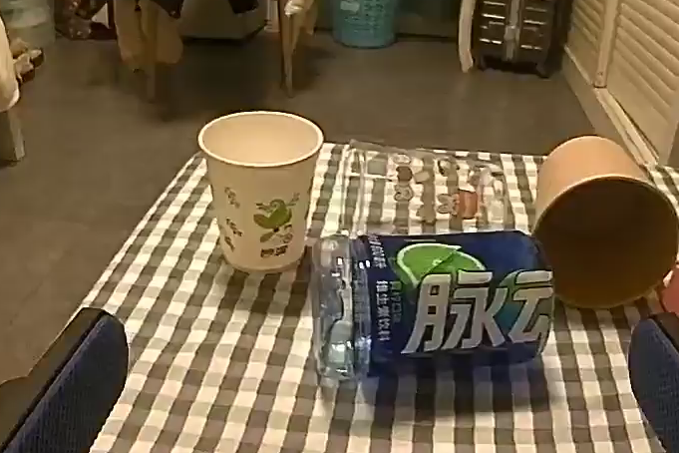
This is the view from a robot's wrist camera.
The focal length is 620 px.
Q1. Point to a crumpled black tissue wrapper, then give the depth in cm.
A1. Not in view

Q2. To grasp the white paper cup, what opening width is needed, in cm?
A2. 5.5

Q3. Locate a blue-labelled plastic drink bottle and estimate the distance from the camera (cm).
A3. x=435, y=307, 25.9 cm

